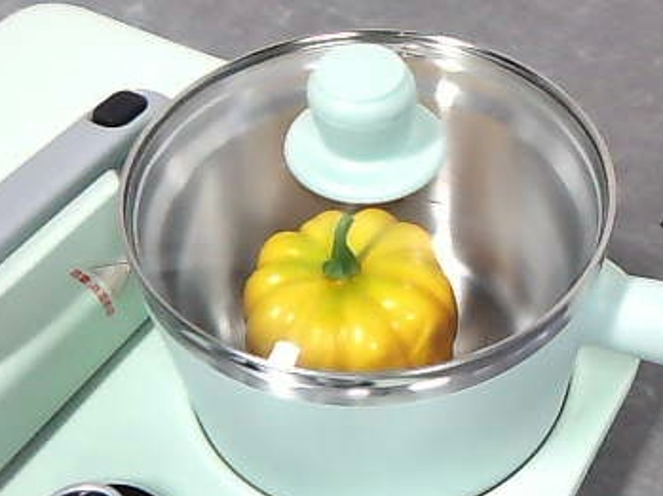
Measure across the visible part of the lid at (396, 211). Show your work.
Actual size ≈ 15.5 cm
Edges: (130, 251), (612, 179)
Apparent size = √((612 − 130)² + (251 − 179)²) = 487 px
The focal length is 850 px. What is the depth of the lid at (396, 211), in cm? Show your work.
Distance from the camera = focal length × actual size / apparent size = 850 × 15.5 / 487 = 27.1 cm
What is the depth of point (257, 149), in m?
0.322
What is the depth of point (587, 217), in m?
0.281
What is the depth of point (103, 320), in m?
0.331
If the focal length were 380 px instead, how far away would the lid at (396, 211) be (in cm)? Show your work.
Distance from the camera = focal length × actual size / apparent size = 380 × 15.5 / 487 = 12.1 cm
